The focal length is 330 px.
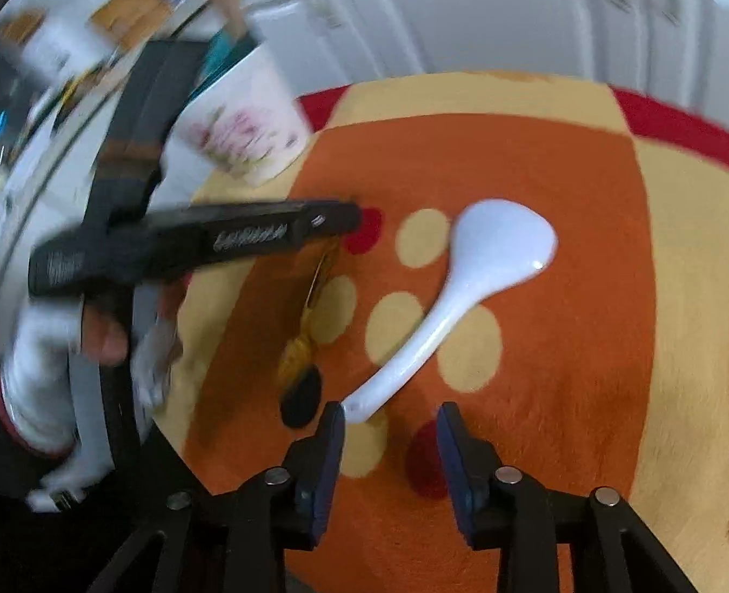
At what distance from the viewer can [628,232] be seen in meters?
0.133

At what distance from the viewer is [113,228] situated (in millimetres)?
91

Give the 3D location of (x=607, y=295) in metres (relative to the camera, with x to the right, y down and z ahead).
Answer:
(0.113, -0.003, 0.126)

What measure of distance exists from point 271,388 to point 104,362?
0.327 ft

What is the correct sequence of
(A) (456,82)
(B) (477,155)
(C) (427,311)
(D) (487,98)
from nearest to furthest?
(C) (427,311)
(B) (477,155)
(D) (487,98)
(A) (456,82)

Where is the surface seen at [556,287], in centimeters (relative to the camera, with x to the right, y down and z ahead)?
(9.1, -0.6, 14.0)

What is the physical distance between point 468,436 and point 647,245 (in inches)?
5.45

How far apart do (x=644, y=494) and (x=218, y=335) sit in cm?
27.3

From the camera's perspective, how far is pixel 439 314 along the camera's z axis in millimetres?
154

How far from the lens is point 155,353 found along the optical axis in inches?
5.49

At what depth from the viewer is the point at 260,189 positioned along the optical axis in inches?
11.65

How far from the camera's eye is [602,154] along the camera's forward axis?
15.8 cm

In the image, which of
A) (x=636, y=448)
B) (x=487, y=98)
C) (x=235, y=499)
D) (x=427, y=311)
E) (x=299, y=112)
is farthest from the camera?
(x=299, y=112)

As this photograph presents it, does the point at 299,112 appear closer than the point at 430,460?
No

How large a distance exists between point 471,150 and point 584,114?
9.6 cm

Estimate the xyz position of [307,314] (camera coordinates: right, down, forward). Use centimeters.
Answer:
(-3.4, 1.0, 19.6)

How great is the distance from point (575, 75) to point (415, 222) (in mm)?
438

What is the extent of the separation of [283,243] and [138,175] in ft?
0.218

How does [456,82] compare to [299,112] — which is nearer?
[456,82]

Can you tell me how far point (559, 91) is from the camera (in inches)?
7.67

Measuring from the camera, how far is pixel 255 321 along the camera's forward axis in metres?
0.217

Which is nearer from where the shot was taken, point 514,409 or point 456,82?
point 514,409

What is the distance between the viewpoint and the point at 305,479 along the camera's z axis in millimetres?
75
